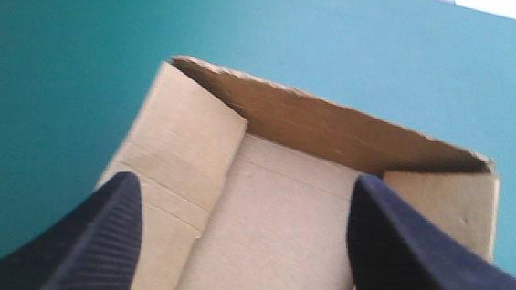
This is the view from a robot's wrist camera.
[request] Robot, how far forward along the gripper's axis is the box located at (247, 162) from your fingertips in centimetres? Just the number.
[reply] 29.8
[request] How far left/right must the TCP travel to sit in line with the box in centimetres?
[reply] 0.4 right
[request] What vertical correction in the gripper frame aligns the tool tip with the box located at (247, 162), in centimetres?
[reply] 16.1 down
